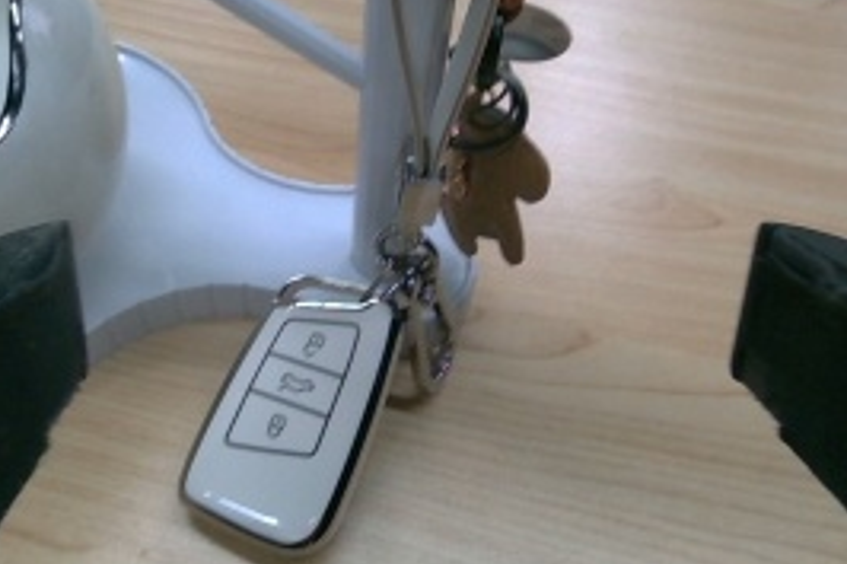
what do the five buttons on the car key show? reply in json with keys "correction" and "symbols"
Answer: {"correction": "there are three buttons, not five", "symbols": ["padlock", "car", "padlock"]}
How long is the white key fob at 294,415 in actual size? Use centimetres. Answer in a sentence.
Answer: Lengthwise, the white key fob at 294,415 comes in at around 5.9 centimetres.
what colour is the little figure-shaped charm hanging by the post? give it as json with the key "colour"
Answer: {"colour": "brown"}
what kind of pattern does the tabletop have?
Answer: light wood grain
Give the depth of the white post at 390,68 relative to the camera. Use centimetres. Answer in a sentence.
Answer: Seen from the camera, the white post at 390,68 lies at a depth of 15.6 centimetres.
